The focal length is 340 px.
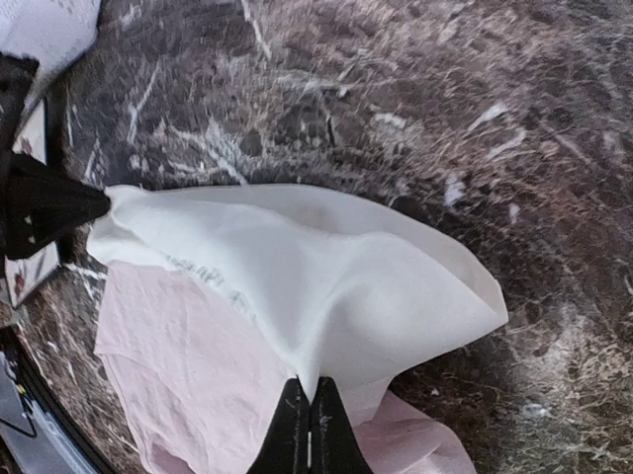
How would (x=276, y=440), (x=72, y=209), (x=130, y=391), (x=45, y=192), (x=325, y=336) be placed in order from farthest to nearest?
(x=130, y=391) > (x=72, y=209) > (x=45, y=192) > (x=325, y=336) > (x=276, y=440)

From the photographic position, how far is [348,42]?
0.165 meters

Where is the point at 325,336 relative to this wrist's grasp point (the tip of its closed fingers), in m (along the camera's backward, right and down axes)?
(-0.023, 0.006, -0.017)

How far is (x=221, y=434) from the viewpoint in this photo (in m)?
0.207

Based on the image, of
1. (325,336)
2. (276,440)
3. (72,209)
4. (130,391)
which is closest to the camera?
(276,440)

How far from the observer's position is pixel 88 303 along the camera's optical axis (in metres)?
0.269

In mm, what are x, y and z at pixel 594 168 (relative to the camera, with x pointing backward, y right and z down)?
(-117, 136, -32)

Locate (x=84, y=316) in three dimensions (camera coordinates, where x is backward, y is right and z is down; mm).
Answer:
(-275, -217, 77)

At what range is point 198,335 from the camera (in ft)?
0.689

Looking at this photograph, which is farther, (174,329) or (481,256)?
(174,329)

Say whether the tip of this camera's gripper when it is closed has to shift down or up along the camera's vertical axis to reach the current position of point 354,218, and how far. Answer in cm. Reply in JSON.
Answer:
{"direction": "up", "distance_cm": 6.0}

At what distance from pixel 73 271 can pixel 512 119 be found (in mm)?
371

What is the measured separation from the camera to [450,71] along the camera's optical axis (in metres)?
0.145

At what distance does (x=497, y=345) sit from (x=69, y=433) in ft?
1.622

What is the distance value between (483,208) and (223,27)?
0.202 metres

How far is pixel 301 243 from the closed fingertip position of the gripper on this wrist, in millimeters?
67

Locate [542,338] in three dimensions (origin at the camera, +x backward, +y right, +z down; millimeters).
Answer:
(-129, 112, 48)

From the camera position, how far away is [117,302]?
0.247 meters

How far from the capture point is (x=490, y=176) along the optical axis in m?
0.140

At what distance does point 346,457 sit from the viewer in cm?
6.2

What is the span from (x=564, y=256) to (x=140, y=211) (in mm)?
227

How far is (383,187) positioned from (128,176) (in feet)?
0.640

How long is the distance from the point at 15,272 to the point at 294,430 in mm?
481

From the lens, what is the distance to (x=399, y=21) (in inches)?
6.03

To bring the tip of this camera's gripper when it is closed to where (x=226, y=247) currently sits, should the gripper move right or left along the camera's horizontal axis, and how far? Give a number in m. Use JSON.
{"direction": "left", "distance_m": 0.036}

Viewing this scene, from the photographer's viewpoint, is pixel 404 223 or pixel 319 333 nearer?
pixel 319 333

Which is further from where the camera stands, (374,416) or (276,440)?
(374,416)
